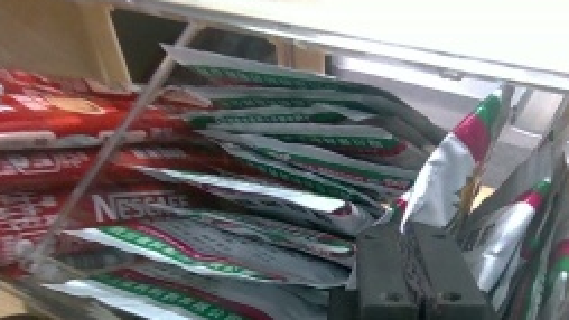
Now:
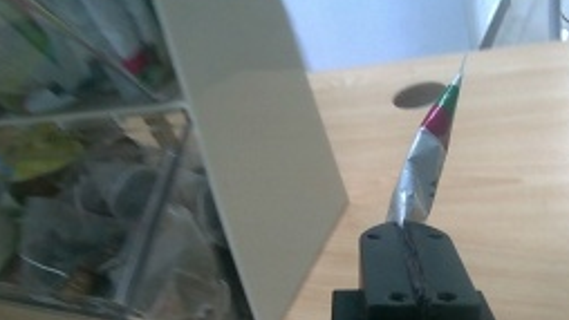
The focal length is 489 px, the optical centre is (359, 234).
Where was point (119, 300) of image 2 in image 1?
out of view
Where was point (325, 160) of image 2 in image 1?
out of view
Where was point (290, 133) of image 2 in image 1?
out of view
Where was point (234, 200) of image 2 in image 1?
out of view
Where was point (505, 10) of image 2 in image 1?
hidden
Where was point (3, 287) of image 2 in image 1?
out of view
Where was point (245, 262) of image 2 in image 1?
out of view
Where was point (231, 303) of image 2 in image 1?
out of view
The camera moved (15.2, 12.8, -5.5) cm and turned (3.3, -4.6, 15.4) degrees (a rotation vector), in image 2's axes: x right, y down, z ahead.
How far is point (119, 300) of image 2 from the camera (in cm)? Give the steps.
Match in image 1: out of view, so can't triangulate
Depth ≈ 19.0 cm
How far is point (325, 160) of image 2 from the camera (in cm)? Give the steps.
Match in image 1: out of view, so can't triangulate
Depth ≈ 31.3 cm
